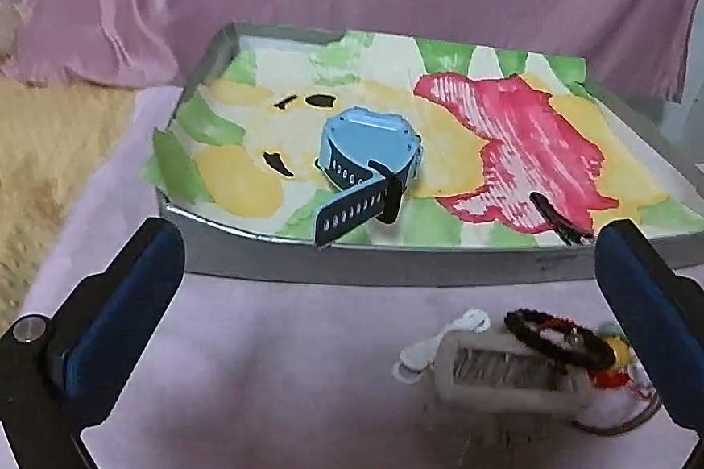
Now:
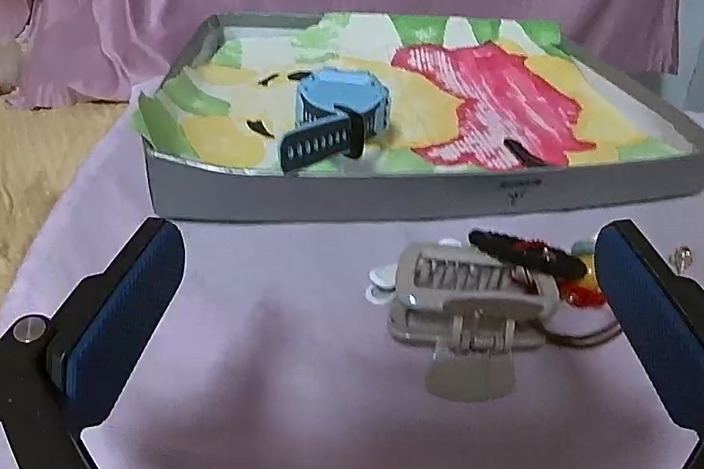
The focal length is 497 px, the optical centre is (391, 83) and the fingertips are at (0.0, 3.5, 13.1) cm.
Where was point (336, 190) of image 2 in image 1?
[366, 260]
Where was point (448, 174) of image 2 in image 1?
[481, 244]
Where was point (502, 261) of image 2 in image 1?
[537, 351]
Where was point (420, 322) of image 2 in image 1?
[452, 414]
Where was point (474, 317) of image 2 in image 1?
[508, 415]
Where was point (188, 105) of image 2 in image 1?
[202, 133]
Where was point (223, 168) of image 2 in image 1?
[246, 231]
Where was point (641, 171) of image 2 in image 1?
[666, 244]
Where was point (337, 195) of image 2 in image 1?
[366, 264]
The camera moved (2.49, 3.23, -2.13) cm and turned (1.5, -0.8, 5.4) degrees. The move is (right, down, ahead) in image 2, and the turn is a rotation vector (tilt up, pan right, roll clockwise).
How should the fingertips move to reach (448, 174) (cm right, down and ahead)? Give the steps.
Match in image 1: (481, 244)
Lens distortion: too large to triangulate
Estimated depth ≈ 22.6 cm
Right of the camera = (x - centre x) × depth / focal length = (448 - 391) × 22.6 / 497 = 2.6 cm
Down from the camera = (y - centre y) × depth / focal length = (174 - 83) × 22.6 / 497 = 4.1 cm
Offset = (right, down, depth) - fingertips = (2.6, 4.1, 22.6) - (0.0, 3.5, 13.1) = (2.6, 0.6, 9.5) cm
Would closing now pinch that exact spot? no
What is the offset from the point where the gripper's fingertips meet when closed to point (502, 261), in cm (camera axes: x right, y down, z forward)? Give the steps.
Match in image 1: (537, 351)
Lens distortion: too large to triangulate
Estimated depth ≈ 18.1 cm
Right of the camera ≈ 4.3 cm
Down from the camera ≈ 6.9 cm
Offset = (right, down, depth) - fingertips = (4.3, 6.9, 18.1) - (0.0, 3.5, 13.1) = (4.3, 3.4, 5.0) cm
Would closing now pinch that exact spot? no
